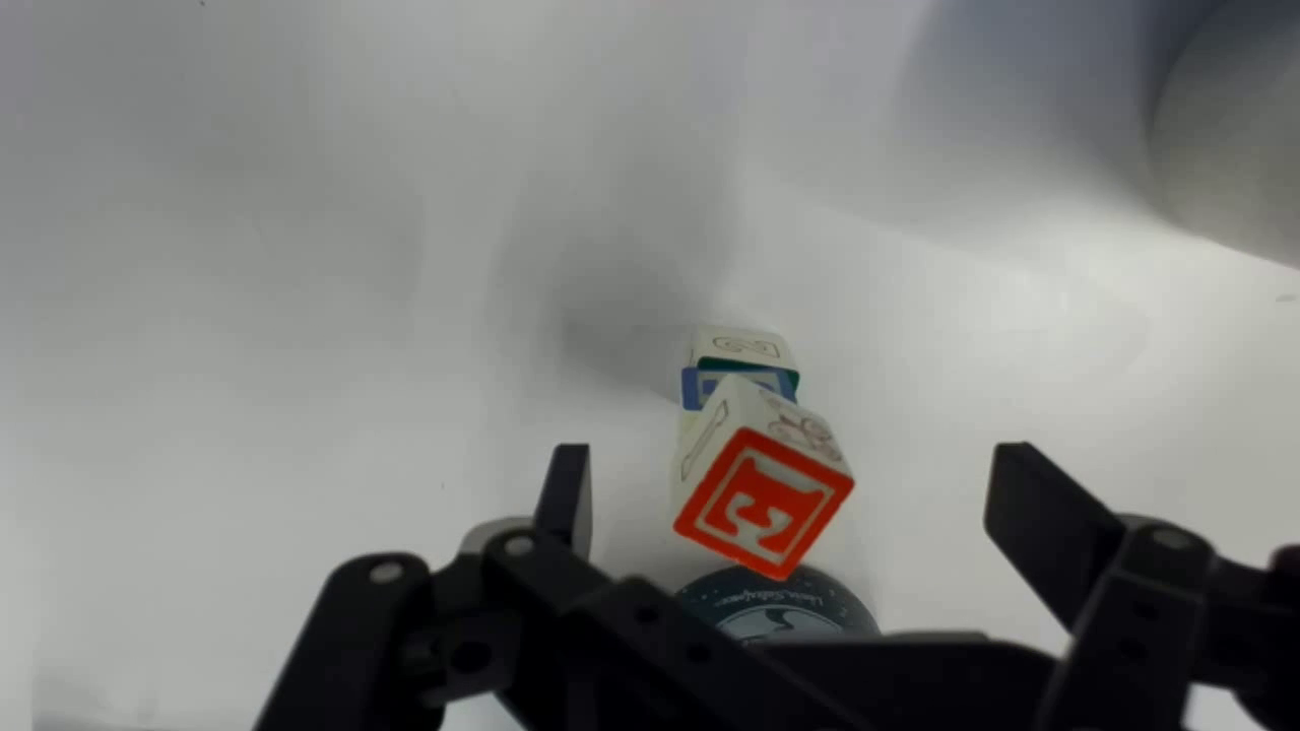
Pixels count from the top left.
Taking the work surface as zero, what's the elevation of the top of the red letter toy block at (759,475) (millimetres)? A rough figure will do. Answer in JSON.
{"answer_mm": 91}
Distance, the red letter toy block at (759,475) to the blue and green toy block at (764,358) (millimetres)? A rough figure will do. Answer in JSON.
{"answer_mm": 68}
